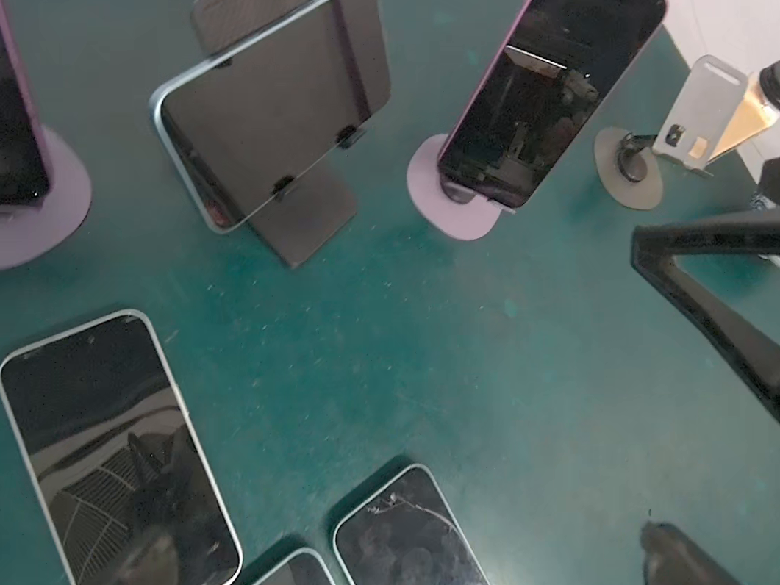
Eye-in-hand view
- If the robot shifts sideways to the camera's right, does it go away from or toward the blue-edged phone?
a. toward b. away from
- b. away from
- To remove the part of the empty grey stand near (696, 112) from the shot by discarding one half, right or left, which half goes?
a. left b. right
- b. right
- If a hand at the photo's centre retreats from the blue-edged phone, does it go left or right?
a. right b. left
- a. right
